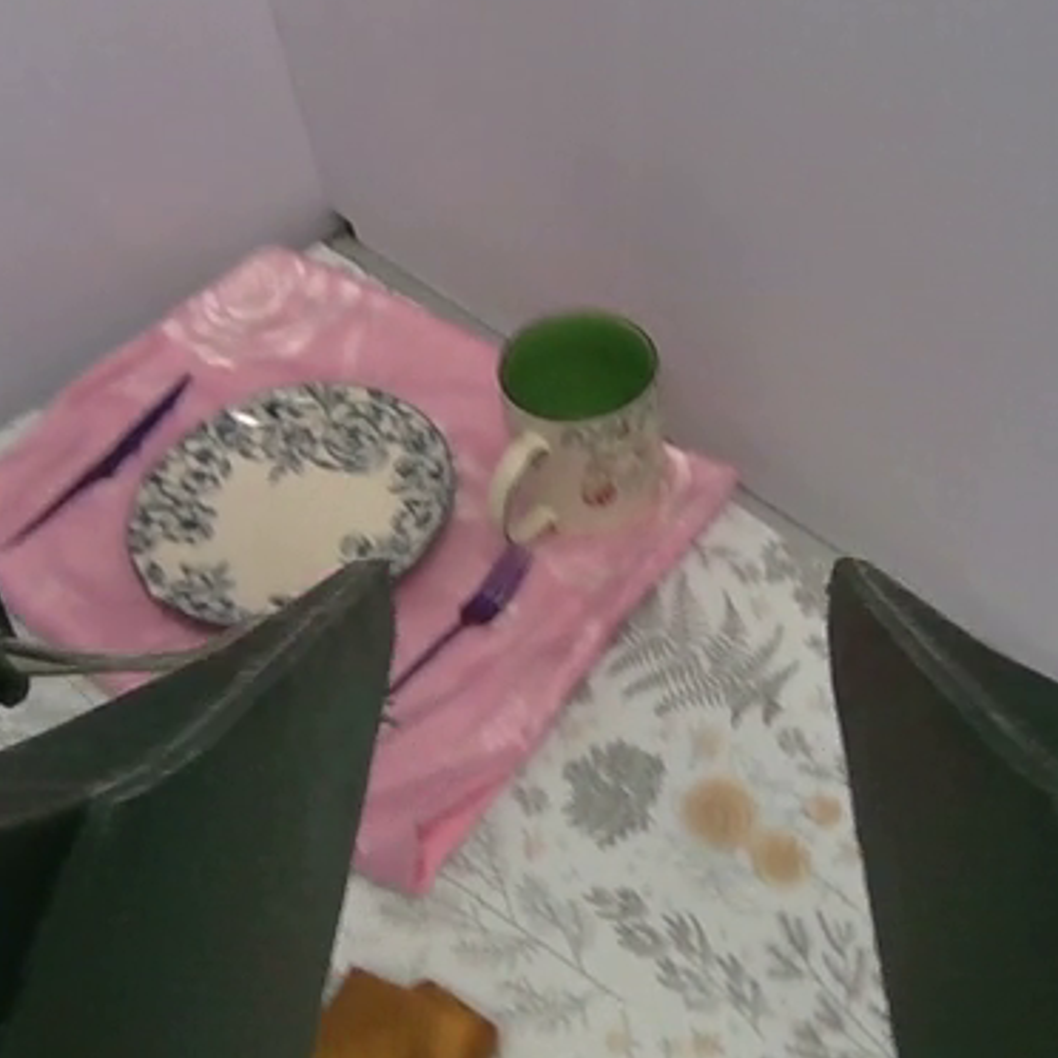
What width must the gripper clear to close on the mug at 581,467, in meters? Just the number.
0.095
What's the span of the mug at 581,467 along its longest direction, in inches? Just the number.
5.6
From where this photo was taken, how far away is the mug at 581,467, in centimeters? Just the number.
69.7
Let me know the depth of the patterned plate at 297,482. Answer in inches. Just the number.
30.6
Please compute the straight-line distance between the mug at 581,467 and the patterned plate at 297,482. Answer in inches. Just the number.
8.5
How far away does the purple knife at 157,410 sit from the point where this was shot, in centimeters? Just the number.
84.1
